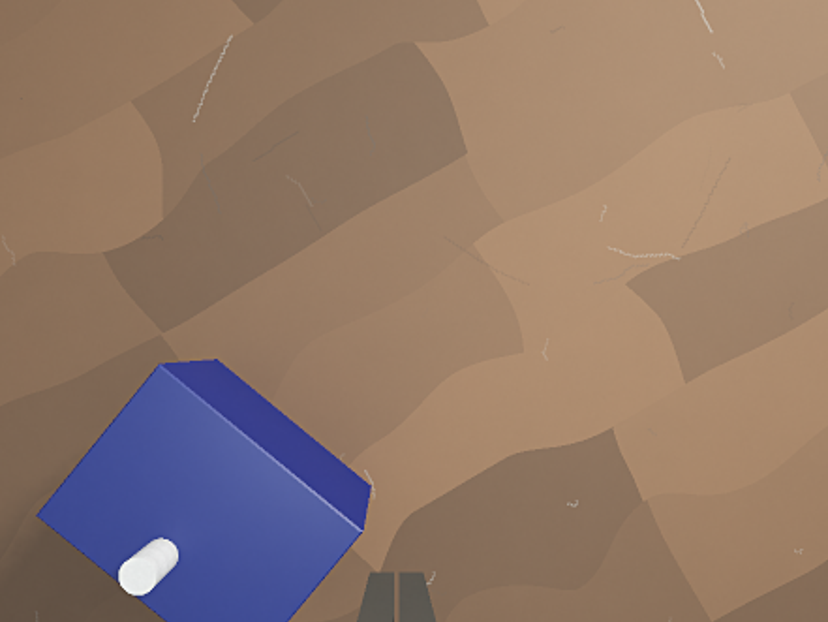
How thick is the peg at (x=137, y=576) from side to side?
0.8 cm.

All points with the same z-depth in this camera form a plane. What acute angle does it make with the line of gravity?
87 degrees.

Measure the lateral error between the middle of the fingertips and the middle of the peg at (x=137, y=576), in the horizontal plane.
5.8 cm.

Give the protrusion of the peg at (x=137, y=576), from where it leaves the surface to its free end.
1.4 cm.

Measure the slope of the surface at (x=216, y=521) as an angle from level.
0 degrees.

